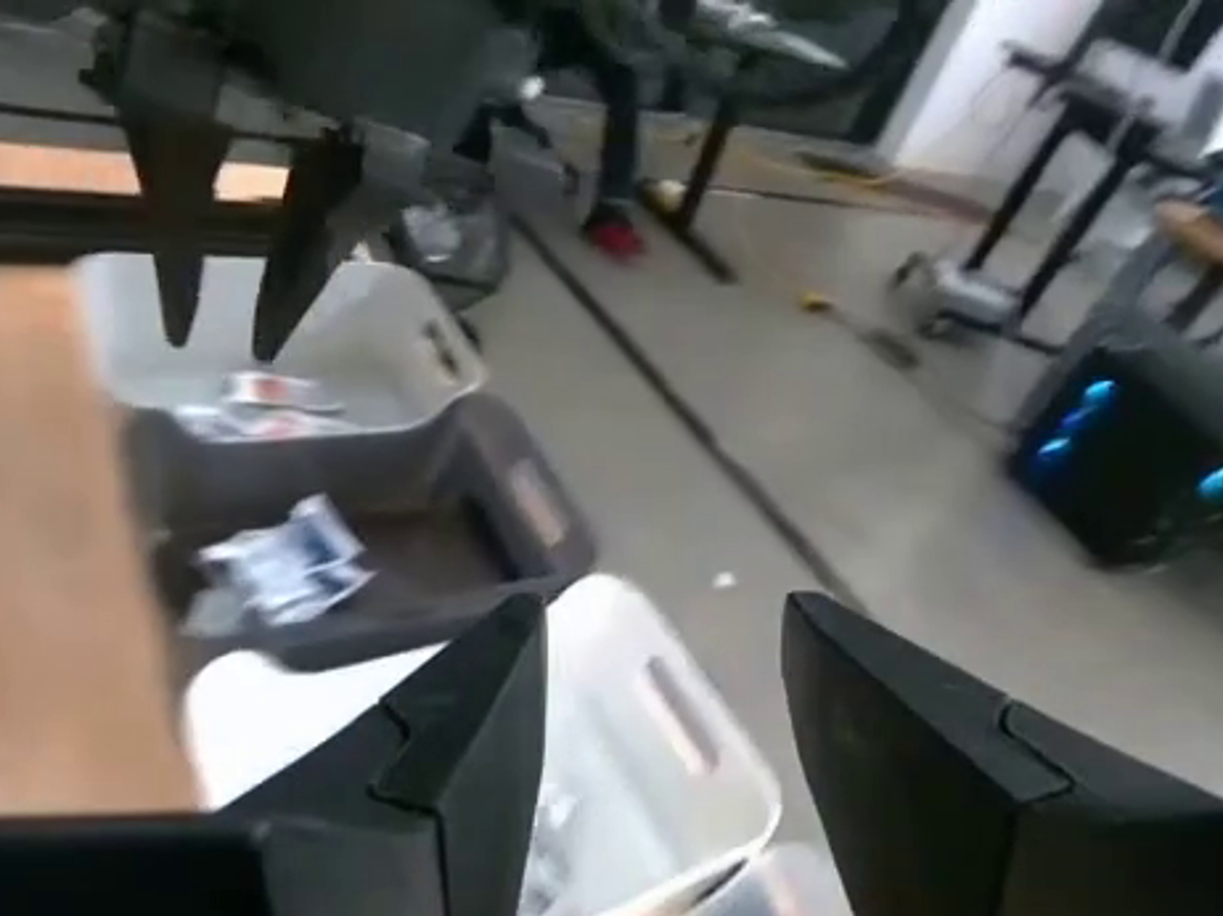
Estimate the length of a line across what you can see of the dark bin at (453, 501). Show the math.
Real size: about 21.2 cm
Opposite edges: (148, 547), (575, 508)
Apparent size = sqrt((575 - 148)^2 + (547 - 508)^2) = 429 px
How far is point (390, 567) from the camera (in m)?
0.464
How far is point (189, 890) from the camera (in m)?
0.035
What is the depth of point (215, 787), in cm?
27.0
